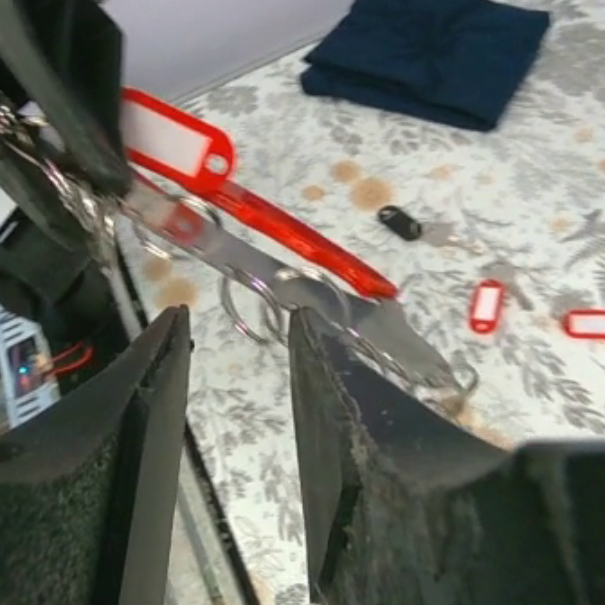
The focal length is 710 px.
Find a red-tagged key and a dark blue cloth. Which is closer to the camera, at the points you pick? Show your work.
Red-tagged key: pixel (580, 323), depth: about 52.2 cm
Dark blue cloth: pixel (427, 51), depth: about 71.4 cm
Compare the depths: 52.2 < 71.4
Answer: red-tagged key
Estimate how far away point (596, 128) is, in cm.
63.9
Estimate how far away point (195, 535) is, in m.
0.497
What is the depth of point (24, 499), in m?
0.046
